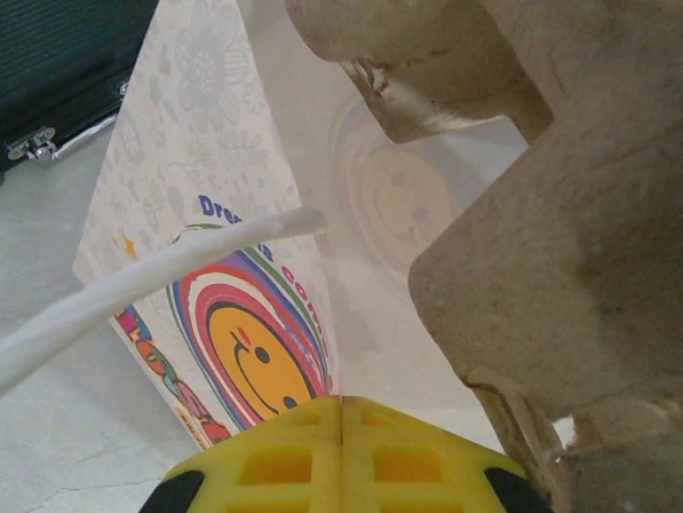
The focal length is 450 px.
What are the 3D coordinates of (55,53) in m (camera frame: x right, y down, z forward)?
(-0.200, -0.142, 0.308)

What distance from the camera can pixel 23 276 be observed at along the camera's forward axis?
315mm

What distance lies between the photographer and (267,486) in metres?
0.061

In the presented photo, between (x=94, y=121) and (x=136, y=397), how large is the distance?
21.8cm

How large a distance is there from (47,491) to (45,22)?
31.8cm

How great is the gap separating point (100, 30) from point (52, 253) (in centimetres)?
16.9

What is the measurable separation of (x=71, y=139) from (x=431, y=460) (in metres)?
0.377

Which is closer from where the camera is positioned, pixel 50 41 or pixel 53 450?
pixel 53 450

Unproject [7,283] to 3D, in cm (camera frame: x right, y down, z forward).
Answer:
(-23.4, 1.9, 31.0)

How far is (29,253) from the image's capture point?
12.64 inches

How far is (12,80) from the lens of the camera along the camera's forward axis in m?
0.290

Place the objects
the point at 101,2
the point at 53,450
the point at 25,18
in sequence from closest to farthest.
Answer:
1. the point at 53,450
2. the point at 25,18
3. the point at 101,2

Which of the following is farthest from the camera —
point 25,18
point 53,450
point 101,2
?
point 101,2

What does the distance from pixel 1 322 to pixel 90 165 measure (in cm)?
13.4

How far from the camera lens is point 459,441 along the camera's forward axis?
72 millimetres

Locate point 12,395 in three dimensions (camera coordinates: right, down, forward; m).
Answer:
(-0.215, 0.091, 0.290)

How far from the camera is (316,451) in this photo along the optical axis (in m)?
0.069

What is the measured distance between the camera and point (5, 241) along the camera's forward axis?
12.55 inches

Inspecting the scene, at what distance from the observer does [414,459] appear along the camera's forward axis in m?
0.072

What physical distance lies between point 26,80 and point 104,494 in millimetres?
277

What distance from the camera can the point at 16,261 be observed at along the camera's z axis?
0.317 m

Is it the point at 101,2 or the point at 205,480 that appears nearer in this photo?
the point at 205,480
